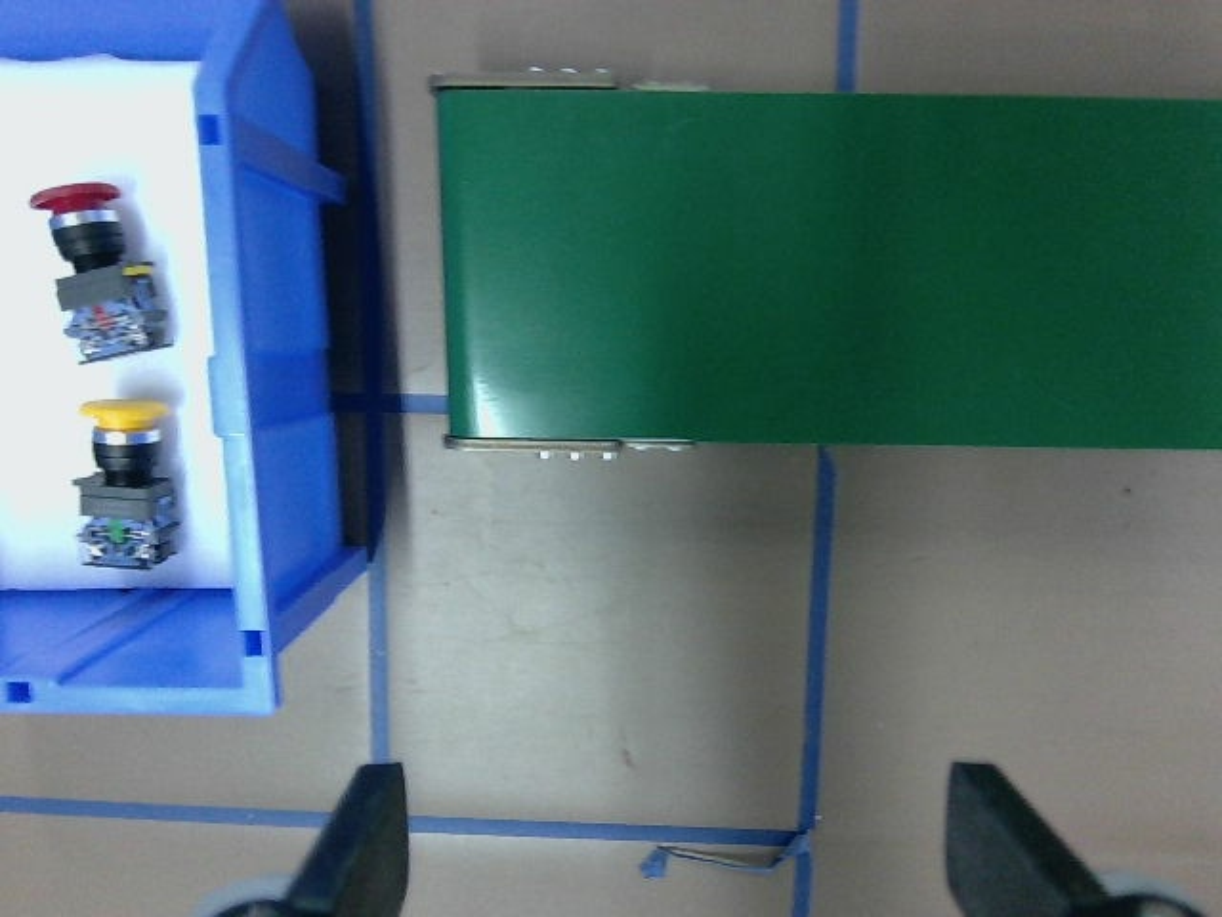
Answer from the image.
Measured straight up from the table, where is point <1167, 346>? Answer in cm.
6.8 cm
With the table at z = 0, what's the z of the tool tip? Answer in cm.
31.3 cm
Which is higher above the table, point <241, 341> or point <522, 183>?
point <241, 341>
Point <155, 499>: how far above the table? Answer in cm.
5.2 cm
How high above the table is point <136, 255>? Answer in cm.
2.9 cm
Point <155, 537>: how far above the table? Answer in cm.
5.6 cm
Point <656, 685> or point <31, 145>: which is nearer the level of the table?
point <656, 685>
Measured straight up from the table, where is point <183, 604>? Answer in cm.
4.8 cm
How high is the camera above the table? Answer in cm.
46.3 cm
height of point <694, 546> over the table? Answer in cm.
0.0 cm
